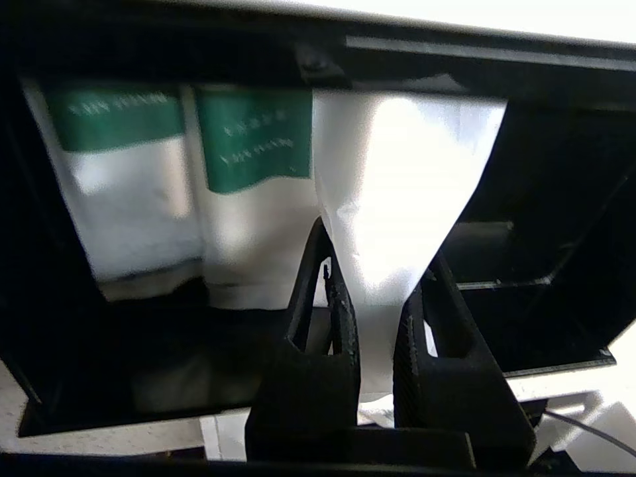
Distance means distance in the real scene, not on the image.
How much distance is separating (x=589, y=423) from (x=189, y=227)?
20.40 inches

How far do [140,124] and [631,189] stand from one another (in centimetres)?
16.7

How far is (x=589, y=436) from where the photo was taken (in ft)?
1.563

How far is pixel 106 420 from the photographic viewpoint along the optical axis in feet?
0.433

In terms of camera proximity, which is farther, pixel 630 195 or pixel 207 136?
pixel 630 195

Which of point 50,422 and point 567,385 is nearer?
point 50,422

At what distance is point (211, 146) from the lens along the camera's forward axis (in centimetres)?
12.2

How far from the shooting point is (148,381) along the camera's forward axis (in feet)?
0.465

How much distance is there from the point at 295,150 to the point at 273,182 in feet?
0.041

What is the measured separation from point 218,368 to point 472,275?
0.112m

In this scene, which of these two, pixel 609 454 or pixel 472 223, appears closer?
pixel 472 223

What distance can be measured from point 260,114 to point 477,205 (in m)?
0.091

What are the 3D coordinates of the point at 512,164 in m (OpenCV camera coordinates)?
(0.070, -0.027, 0.154)

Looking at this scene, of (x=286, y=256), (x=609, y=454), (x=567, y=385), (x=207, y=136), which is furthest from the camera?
(x=609, y=454)

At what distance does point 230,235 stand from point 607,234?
0.144 metres

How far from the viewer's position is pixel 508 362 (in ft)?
0.532

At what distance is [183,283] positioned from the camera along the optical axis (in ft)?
0.506

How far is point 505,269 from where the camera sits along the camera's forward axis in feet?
0.617

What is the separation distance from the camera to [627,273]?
15.7cm

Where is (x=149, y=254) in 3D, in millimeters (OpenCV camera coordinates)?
(-54, 5, 141)

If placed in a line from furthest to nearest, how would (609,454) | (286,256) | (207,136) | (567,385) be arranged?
(609,454) > (567,385) > (286,256) > (207,136)

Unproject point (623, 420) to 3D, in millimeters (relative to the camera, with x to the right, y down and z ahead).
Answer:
(320, 191, 438)

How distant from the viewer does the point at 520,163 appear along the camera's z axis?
15.4 cm
